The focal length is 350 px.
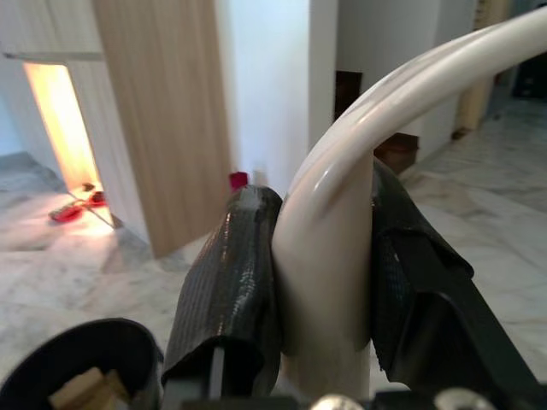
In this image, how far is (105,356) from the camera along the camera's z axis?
855mm

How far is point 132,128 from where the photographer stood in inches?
44.62

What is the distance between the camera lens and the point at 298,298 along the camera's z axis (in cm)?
6.6

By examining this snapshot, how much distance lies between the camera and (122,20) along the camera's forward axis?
1.01 meters

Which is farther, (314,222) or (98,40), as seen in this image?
(98,40)

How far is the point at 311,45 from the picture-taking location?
100.8 cm

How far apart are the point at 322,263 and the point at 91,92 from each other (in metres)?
1.33

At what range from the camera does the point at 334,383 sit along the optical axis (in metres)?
0.07

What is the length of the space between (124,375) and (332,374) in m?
0.97

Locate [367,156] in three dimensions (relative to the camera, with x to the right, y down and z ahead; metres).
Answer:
(0.017, -0.008, 0.061)

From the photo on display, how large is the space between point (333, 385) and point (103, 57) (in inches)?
45.58

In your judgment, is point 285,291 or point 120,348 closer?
point 285,291

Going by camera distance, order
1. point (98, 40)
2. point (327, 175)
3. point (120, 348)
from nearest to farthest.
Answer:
point (327, 175), point (120, 348), point (98, 40)

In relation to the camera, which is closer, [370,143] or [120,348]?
[370,143]

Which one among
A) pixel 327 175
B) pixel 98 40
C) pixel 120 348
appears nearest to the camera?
pixel 327 175

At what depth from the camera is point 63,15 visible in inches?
43.85

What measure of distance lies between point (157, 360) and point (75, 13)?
1018 millimetres

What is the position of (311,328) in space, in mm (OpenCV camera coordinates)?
(8, 25, 68)

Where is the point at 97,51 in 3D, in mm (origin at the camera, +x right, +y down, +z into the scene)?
(-519, -443, 1025)

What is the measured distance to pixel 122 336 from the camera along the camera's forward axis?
2.751 ft

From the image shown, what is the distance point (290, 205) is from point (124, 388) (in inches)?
39.72

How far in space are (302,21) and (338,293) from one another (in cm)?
107.8

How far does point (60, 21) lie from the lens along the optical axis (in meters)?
1.15
